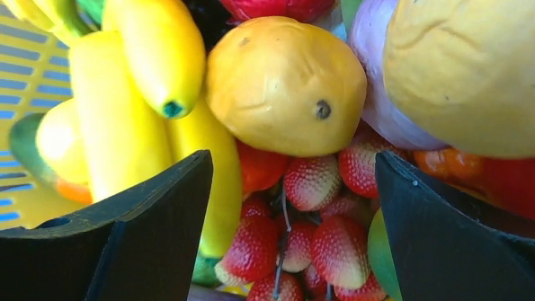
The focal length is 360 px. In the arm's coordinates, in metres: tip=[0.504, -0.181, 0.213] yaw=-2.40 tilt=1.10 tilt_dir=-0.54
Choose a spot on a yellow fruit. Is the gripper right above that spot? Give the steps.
Yellow fruit: at (286, 83)
Where the gripper would land: (292, 157)
Offset right in the image ~ 0.008 m
Offset up in the image ~ 0.028 m
Image right, in the arm's axes = (cos(yaw), sin(yaw)) = (cos(-2.40), sin(-2.40)) = (-0.737, -0.675)
Image up, in the arm's axes = (-sin(yaw), cos(yaw)) = (0.675, -0.737)
Move = offset right * image right + offset up * image up = 0.008 * (-0.737, -0.675) + 0.028 * (0.675, -0.737) = (0.013, -0.026) m
Target = tip + move = (0.504, -0.181) + (0.013, -0.026) = (0.517, -0.207) m
Distance to move = sqrt(0.013**2 + (-0.026)**2) = 0.029 m
Lined up (within 0.02 m)? 0.029 >= 0.02, so no
